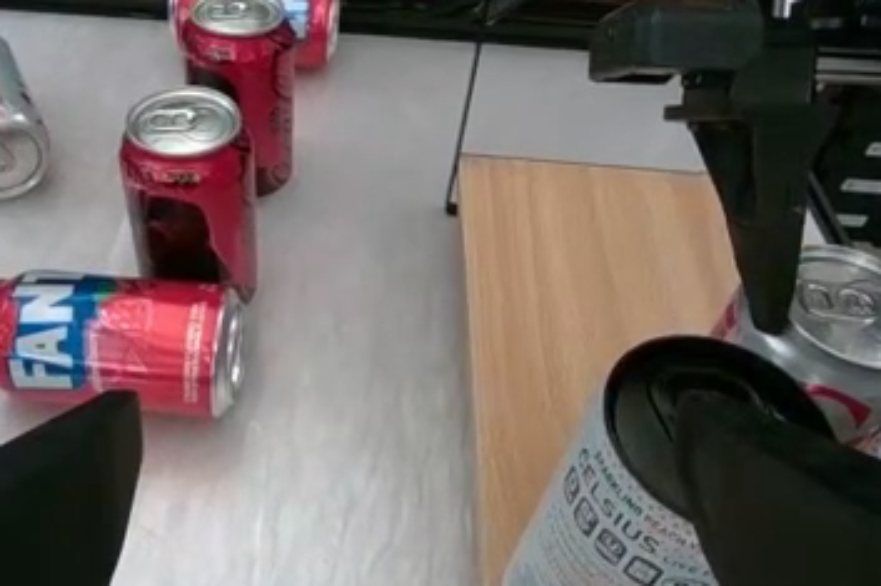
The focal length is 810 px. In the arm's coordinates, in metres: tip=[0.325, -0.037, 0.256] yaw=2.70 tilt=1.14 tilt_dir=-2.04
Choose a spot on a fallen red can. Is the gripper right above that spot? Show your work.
Fallen red can: at (113, 347)
Spot straight below the gripper: below the picture
Gap right in the picture ≈ -0.096 m
Gap up in the picture ≈ 0.178 m
Picture right, in the arm's axes = (cos(yaw), sin(yaw)) = (cos(2.70), sin(2.70)) = (-0.904, 0.427)
Picture up, in the arm's axes = (-sin(yaw), cos(yaw)) = (-0.427, -0.904)
Move = gap right * picture right + gap up * picture up = -0.096 * (-0.904, 0.427) + 0.178 * (-0.427, -0.904) = (0.011, -0.202) m
New position = tip + move = (0.325, -0.037) + (0.011, -0.202) = (0.336, -0.239) m
Length of the move = sqrt(0.011^2 + (-0.202)^2) = 0.202 m
Lined up (within 0.02 m)? 0.202 >= 0.02, so no
